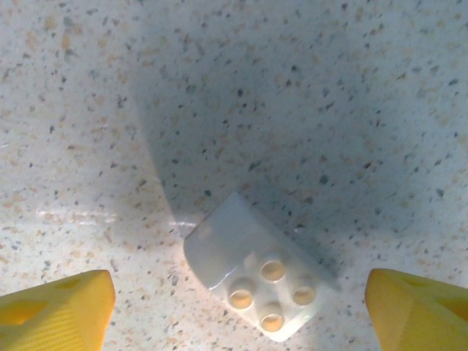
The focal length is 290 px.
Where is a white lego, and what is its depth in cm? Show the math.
Pixel: (238, 254)
Edge pixels: (202, 223), (310, 318)
Size in pixels = √((310 - 202)² + (318 - 223)²) = 144 px
Real size ≈ 5.8 cm
Depth = focal length · real size / size in pixels = 290 · 5.8 / 144 = 11.7 cm
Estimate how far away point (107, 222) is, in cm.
11.7
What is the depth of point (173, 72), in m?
0.10
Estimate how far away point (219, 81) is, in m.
0.10
